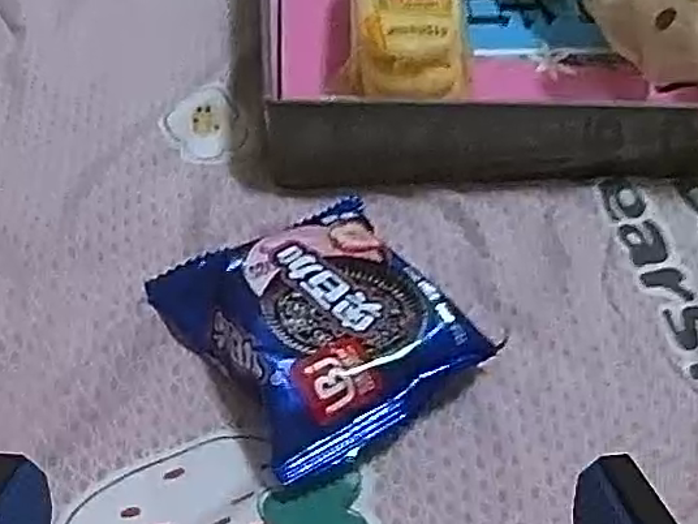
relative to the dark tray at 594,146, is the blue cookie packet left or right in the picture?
left

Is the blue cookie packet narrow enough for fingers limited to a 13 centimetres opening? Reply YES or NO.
YES

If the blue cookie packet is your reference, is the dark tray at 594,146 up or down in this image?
up

